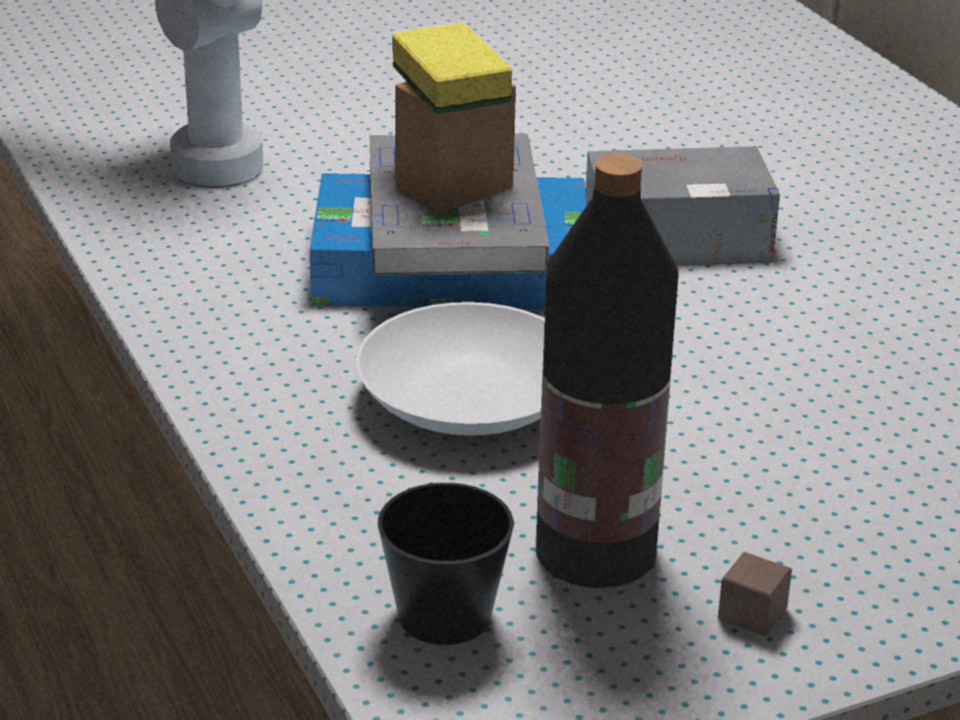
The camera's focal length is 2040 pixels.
the cube at <754, 593>-the box at <706, 202> closer to camera ... the cube
the point at <401, 577>-the sponge at <451, 68> closer to camera ... the point at <401, 577>
the point at <531, 455>-the point at <564, 162> closer to camera ... the point at <531, 455>
the point at <298, 718>-the point at <923, 688> closer to camera ... the point at <923, 688>
the point at <206, 8>-the point at <644, 345> closer to camera ... the point at <644, 345>
line length the cube at <754, 593> to the sponge at <451, 68> ... 0.54 metres
